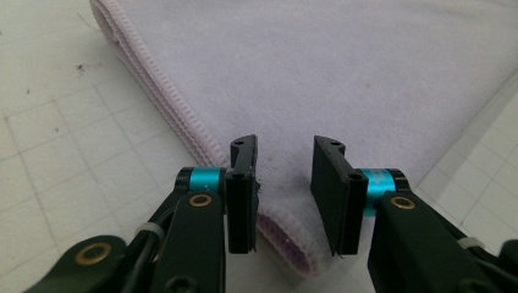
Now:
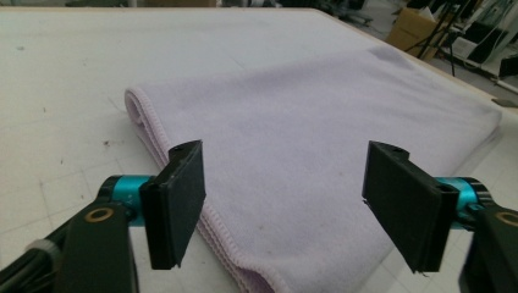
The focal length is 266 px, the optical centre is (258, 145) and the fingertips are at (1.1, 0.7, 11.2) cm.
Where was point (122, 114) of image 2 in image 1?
[96, 32]
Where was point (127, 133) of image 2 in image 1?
[104, 54]
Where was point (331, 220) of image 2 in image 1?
[358, 142]
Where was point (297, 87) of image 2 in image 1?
out of view
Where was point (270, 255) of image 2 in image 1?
[282, 190]
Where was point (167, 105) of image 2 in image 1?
[147, 14]
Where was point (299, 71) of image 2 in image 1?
out of view
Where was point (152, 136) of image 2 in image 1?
[130, 54]
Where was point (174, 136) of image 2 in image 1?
[158, 52]
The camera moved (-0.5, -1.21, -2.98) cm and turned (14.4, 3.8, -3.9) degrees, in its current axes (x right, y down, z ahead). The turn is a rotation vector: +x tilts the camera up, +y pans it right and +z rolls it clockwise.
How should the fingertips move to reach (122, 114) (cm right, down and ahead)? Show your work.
In image 1: (96, 32)
Lens distortion: small
With the camera's turn undone = (96, 32) rotated by (-14.4, -3.8, 3.9) degrees = (90, 91)
Shift in x = 90 - 122 = -32 px
Pixels from centre = 90 - 258 = -168 px
Depth = (focal length · move right - pixels from centre · move ahead) / shift = (266 · (-0.5) - (-168) · (-2.98)) / (-32) = (-133 - 500.64) / (-32) = -633.64 / (-32) = 19.8 cm
Right of the camera = (x - centre x) · depth / focal length = (122 - 258) · 19.8 / 266 = -10.1 cm
Down from the camera = (y - centre y) · depth / focal length = (114 - 145) · 19.8 / 266 = -2.3 cm
From the fingertips = (right, down, depth) - fingertips = (-10.1, -2.3, 19.8) - (1.1, 0.7, 11.2) = (-11.2, -3.0, 8.6) cm
Between the fingers? no
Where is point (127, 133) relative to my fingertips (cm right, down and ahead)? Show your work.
In image 1: (104, 54)
Lens distortion: small
With the camera's turn undone = (104, 54) rotated by (-14.4, -3.8, 3.9) degrees = (94, 112)
Shift in x = 94 - 127 = -33 px
Pixels from centre = 94 - 258 = -164 px
Depth = (focal length · move right - pixels from centre · move ahead) / shift = (266 · (-0.5) - (-164) · (-2.98)) / (-33) = (-133 - 488.72) / (-33) = -621.72 / (-33) = 18.8 cm
Right of the camera = (x - centre x) · depth / focal length = (127 - 258) · 18.8 / 266 = -9.3 cm
Down from the camera = (y - centre y) · depth / focal length = (133 - 145) · 18.8 / 266 = -0.8 cm
From the fingertips = (right, down, depth) - fingertips = (-9.3, -0.8, 18.8) - (1.1, 0.7, 11.2) = (-10.4, -1.5, 7.6) cm
Between the fingers? no
